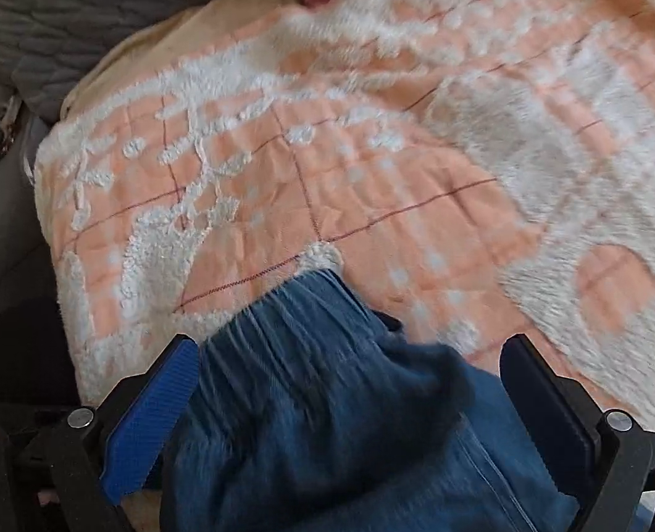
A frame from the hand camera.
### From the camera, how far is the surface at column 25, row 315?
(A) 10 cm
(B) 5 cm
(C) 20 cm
(C)

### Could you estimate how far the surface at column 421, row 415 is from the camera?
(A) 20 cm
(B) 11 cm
(B)

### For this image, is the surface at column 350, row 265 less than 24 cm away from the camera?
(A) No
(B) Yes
(B)

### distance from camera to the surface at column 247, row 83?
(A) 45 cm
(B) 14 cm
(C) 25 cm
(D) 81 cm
(C)

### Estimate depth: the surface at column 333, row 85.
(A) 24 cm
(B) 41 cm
(A)

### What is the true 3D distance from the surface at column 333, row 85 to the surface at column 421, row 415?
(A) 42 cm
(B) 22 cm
(B)

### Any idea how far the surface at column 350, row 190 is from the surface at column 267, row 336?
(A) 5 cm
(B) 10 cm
(B)

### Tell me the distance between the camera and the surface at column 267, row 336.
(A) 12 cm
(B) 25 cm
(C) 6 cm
(A)

